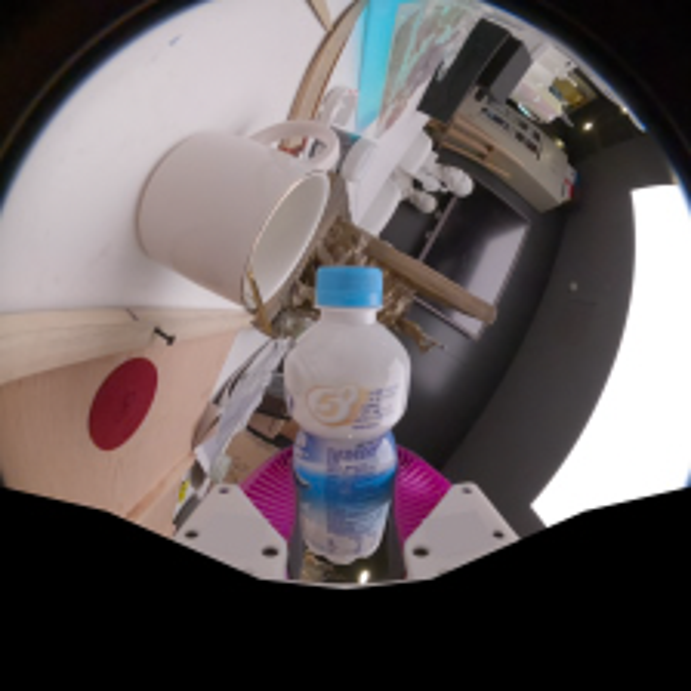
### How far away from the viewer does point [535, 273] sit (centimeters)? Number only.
236.9

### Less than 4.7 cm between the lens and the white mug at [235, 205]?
no

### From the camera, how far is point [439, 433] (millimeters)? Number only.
2747

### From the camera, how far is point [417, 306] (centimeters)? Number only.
246.5

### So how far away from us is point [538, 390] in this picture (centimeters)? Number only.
202.6

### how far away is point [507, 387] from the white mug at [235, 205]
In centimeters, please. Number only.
300.7

